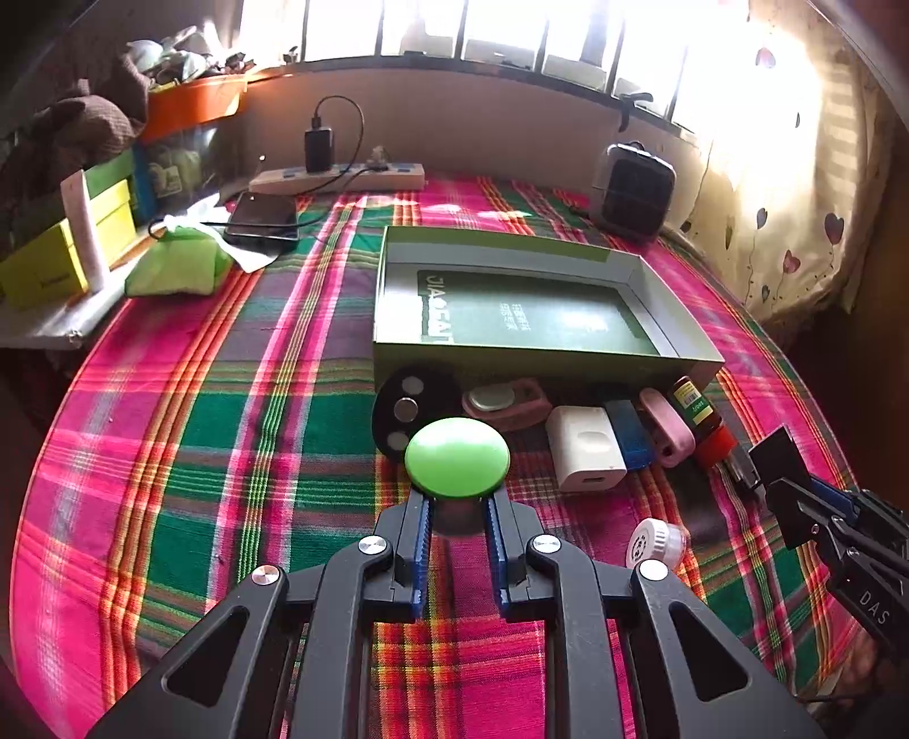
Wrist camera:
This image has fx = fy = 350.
From the viewpoint of this photo, the green disc is 11.0 centimeters away.
From the viewpoint of this photo, the box at pixel column 487, row 306 is 25.1 centimeters away.
From the box at pixel column 487, row 306 to the green disc at pixel column 455, row 457 it is 16.5 centimeters.
The green disc is approximately 3.4 centimeters in width.
